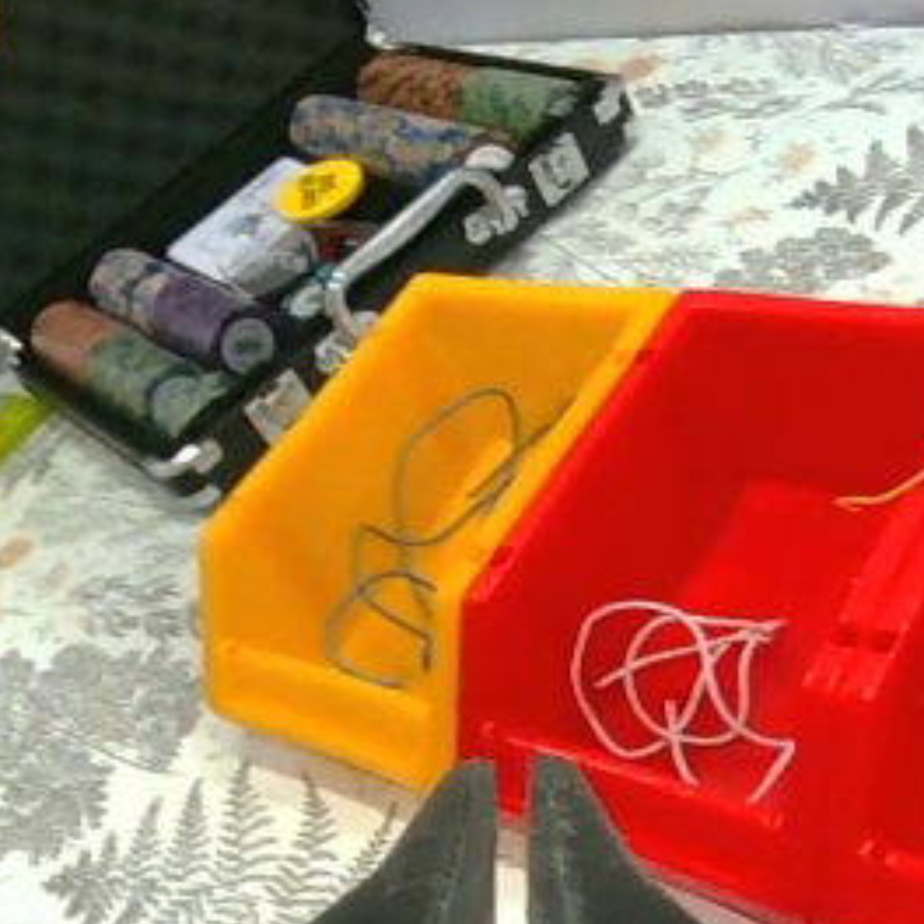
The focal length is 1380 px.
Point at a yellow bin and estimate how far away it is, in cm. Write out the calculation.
Location: (337, 617)
Edge pixels: (286, 737), (502, 281)
Span in the image = sqrt((502 - 286)^2 + (737 - 281)^2) = 505 px
Real span ≈ 18.2 cm
Depth = focal length * real span / span in the image = 1380 * 18.2 / 505 = 49.7 cm
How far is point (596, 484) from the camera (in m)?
0.430
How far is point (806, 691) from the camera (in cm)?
33.7
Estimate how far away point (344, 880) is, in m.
0.456
